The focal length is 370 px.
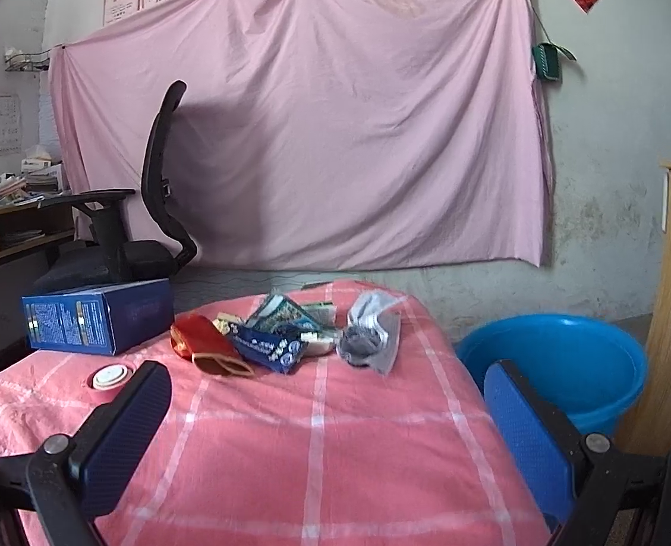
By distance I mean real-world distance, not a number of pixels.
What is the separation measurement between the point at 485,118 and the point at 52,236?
157.0 cm

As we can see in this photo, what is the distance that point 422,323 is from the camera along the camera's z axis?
414 millimetres

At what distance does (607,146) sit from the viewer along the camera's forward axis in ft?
3.613

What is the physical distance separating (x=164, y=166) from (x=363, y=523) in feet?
4.252

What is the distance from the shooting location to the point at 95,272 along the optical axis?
30.78 inches

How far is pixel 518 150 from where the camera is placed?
3.594 feet

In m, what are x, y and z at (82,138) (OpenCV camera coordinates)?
(-1.007, -0.531, 1.127)

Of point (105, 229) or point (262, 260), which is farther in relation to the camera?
point (262, 260)

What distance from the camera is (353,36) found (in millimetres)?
1043

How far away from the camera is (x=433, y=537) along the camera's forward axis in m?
0.142

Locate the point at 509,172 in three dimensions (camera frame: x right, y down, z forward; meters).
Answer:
(0.606, -0.342, 1.132)

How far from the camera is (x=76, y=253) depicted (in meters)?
1.010

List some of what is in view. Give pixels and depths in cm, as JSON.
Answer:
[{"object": "crumpled grey bag", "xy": [369, 331], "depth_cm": 31.9}, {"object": "blue basin", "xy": [567, 364], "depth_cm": 46.7}, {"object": "blue printed packet", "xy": [270, 346], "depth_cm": 34.7}, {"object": "pink checked counter", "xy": [330, 477], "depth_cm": 19.4}, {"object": "blue box", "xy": [98, 319], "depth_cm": 34.7}, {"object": "red wrapper", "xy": [205, 346], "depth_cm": 29.8}]

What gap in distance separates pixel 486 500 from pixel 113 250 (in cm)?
87.2

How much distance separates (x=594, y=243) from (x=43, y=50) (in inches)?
103.09

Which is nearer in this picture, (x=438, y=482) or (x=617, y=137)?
(x=438, y=482)

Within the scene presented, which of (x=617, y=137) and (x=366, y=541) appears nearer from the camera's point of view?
(x=366, y=541)

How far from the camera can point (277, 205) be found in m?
1.200
